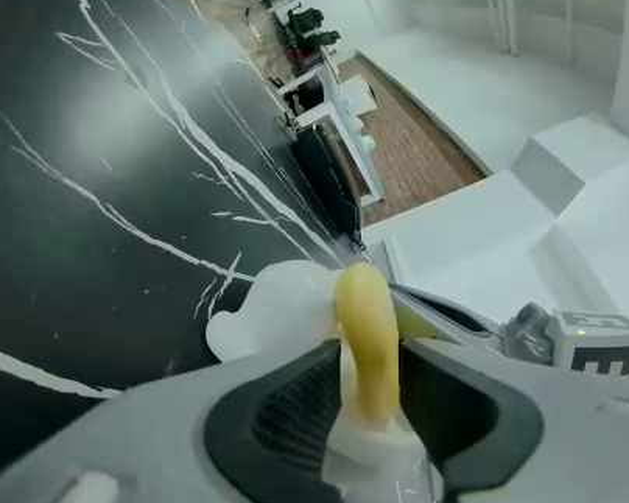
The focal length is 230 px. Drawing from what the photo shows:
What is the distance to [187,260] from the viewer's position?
0.124 m

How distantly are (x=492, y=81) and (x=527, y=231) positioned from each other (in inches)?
71.16

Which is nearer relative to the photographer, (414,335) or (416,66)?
(414,335)

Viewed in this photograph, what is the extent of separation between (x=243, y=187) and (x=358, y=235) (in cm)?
28.2

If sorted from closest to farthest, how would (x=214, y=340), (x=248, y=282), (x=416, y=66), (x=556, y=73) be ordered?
1. (x=214, y=340)
2. (x=248, y=282)
3. (x=556, y=73)
4. (x=416, y=66)

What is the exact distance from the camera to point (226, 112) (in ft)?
0.653

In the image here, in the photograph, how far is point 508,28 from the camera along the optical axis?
132.9 cm

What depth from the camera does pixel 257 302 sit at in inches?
5.24

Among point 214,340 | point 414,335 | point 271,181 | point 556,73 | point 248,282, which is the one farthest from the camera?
point 556,73

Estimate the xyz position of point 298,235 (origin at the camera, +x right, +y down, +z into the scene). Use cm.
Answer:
(-1.8, -1.6, 25.4)

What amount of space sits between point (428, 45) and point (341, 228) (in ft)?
13.725

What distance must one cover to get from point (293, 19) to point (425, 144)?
14.985 feet

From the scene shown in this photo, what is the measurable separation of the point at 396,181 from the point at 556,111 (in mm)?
1371

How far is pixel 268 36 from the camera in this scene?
3.083 meters

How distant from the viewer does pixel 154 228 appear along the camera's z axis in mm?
112

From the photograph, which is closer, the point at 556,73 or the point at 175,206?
the point at 175,206

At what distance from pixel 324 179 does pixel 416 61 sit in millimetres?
3513

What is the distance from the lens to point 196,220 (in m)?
0.139

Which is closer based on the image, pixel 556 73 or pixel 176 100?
pixel 176 100

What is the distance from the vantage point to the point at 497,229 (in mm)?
844

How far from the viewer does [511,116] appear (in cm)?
116.7

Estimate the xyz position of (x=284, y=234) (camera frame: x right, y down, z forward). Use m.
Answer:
(-0.029, -0.016, 0.229)

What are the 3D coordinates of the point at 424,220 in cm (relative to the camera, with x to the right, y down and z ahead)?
(54.5, -15.2, 108.2)
